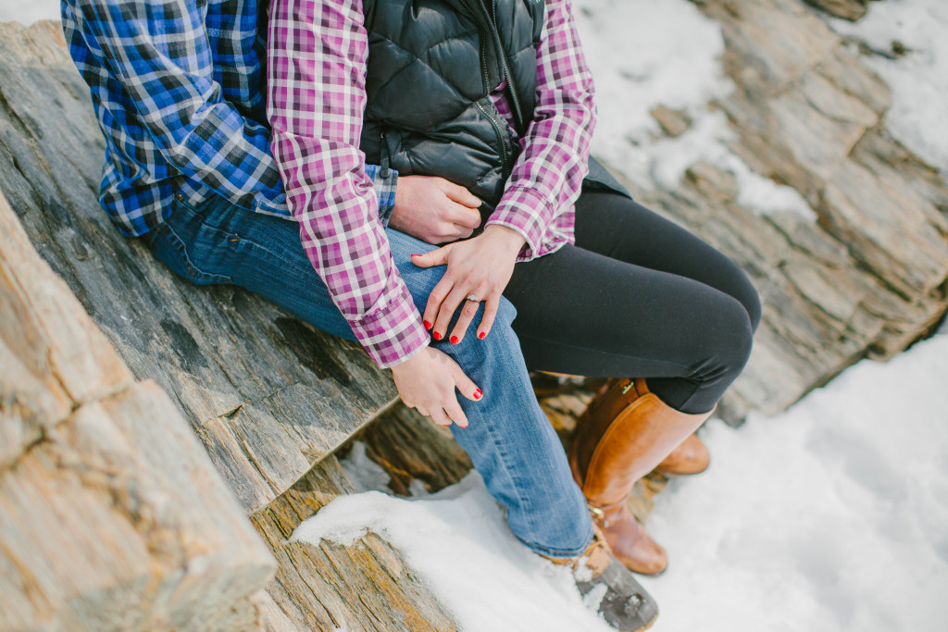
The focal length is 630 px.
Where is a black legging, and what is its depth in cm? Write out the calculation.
Pixel: (637, 305)
Edge pixels: (516, 267), (751, 341)
Size in pixels = sqrt((751 - 516)**2 + (341 - 267)**2) = 246 px
Real size ~ 39.2 cm
Distance = focal length * real size / size in pixels = 630 * 39.2 / 246 = 100.4 cm
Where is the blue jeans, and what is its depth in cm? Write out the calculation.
Pixel: (486, 360)
Edge pixels: (175, 201), (589, 515)
Size in pixels = sqrt((589 - 175)**2 + (515 - 201)**2) = 520 px
Real size ~ 78.6 cm
Distance = focal length * real size / size in pixels = 630 * 78.6 / 520 = 95.2 cm
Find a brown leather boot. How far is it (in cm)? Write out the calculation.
Pixel: (625, 461)
Edge pixels: (623, 563), (630, 381)
Size in pixels = sqrt((630 - 623)**2 + (563 - 381)**2) = 182 px
Real size ~ 34.1 cm
Distance = focal length * real size / size in pixels = 630 * 34.1 / 182 = 118.0 cm
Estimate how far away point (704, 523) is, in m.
1.36
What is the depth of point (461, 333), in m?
0.88
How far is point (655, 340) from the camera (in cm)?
97.8
